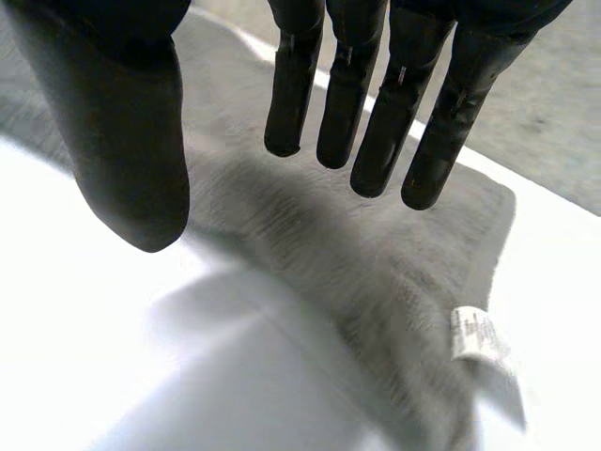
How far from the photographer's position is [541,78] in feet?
1.693

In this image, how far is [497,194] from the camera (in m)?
0.453

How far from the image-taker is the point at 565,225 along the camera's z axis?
0.438 m

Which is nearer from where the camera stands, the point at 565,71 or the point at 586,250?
the point at 586,250

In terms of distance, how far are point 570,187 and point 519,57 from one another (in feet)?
0.657

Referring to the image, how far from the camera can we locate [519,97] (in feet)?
1.760

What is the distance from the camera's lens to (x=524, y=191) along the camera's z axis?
0.498 metres

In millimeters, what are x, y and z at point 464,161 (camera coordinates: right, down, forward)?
(240, -88, 528)

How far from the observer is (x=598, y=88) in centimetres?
48.4

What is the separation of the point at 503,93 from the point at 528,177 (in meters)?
0.131

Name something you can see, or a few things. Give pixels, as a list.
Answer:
- cloth (375,283)
- small white label (475,334)

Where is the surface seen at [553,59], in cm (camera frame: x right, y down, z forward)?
(35.2, -22.3, 50.3)

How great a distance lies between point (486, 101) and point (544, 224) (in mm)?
234

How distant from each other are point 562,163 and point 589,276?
23.2 centimetres

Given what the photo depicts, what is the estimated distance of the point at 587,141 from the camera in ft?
1.655

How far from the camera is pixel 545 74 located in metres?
0.513
